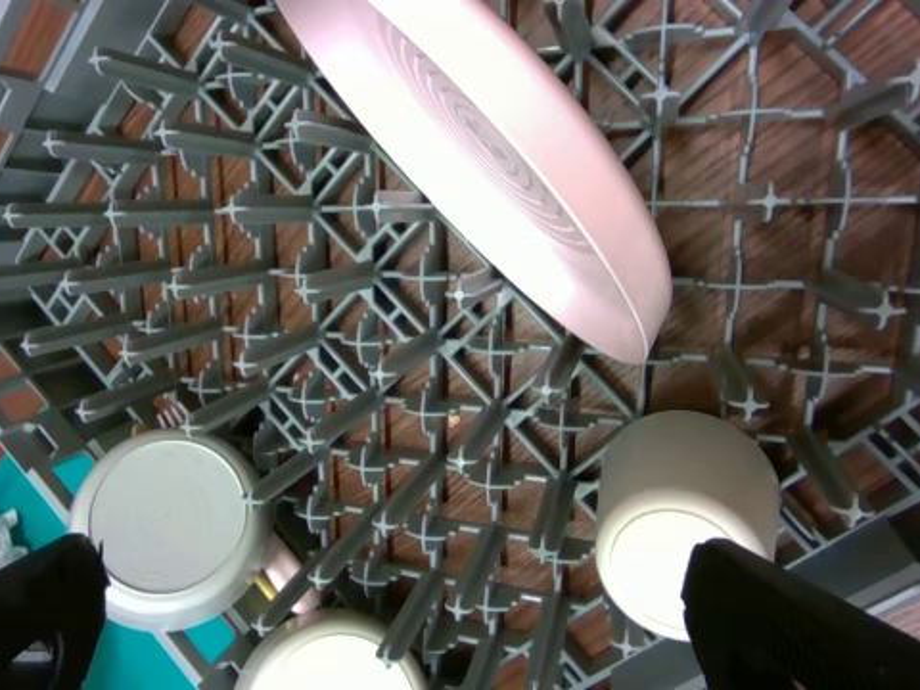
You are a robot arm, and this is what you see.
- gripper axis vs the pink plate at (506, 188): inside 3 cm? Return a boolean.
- false
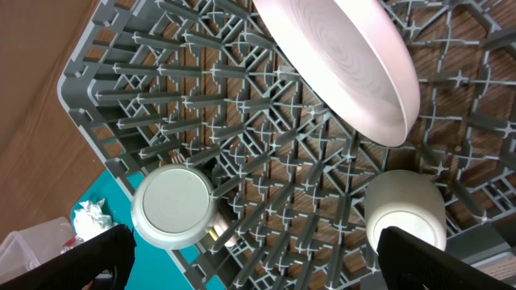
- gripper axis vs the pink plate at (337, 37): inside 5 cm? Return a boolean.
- false
